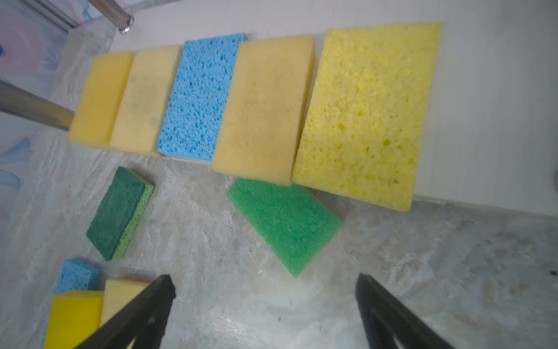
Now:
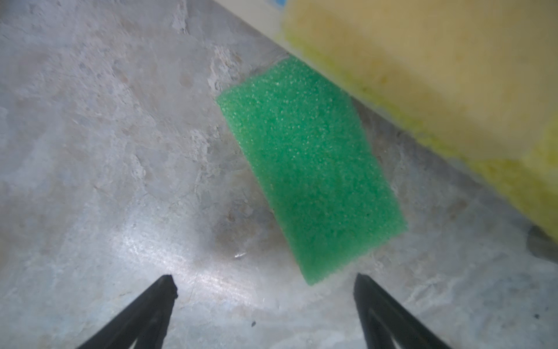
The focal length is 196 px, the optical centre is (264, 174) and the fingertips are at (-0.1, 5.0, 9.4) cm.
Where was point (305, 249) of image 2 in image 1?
[285, 255]
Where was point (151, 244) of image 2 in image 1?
[216, 276]
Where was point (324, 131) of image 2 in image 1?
[275, 188]
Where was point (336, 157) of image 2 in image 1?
[284, 198]
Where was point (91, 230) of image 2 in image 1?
[191, 275]
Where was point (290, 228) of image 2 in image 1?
[273, 245]
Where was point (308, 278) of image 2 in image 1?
[293, 273]
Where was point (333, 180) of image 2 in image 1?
[287, 211]
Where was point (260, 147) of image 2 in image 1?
[248, 208]
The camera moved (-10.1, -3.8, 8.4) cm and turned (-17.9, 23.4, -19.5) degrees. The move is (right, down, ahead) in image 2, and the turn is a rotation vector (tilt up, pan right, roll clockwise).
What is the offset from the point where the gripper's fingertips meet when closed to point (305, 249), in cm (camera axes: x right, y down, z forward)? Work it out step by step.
Match in image 1: (285, 255)
Lens distortion: small
Without the rotation = (285, 255) rotated by (17.9, -23.4, 19.5) degrees = (187, 181)
Parallax in x = 187 − 305 = -118 px
Pixels from centre = 187 − 264 = -77 px
Depth = (focal length × move right − pixels from centre × move ahead) ÷ parallax = (196 × (-10.1) − (-77) × 8.4) ÷ (-118) = (-1979.6 − (-646.8)) ÷ (-118) = -1332.8 ÷ (-118) = 11.3 cm
Right of the camera ≈ 2.4 cm
Down from the camera ≈ 4.1 cm
Offset = (right, down, depth) − fingertips = (2.4, 4.1, 11.3) − (-0.1, 5.0, 9.4) = (2.5, -0.9, 1.9) cm
Between the fingers? no
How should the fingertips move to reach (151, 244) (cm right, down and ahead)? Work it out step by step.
Match in image 1: (216, 276)
Lens distortion: small, but non-square pixels can throw off triangulation
Depth by eye ≈ 12.6 cm
Right of the camera ≈ -7.2 cm
Down from the camera ≈ 4.2 cm
Offset = (right, down, depth) − fingertips = (-7.2, 4.2, 12.6) − (-0.1, 5.0, 9.4) = (-7.1, -0.8, 3.2) cm
Between the fingers? no
